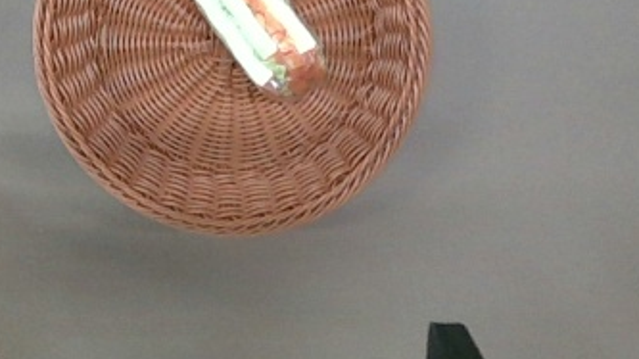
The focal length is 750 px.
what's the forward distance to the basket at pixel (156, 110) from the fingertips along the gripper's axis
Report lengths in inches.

17.2 in

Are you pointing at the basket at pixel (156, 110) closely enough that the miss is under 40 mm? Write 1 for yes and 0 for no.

0

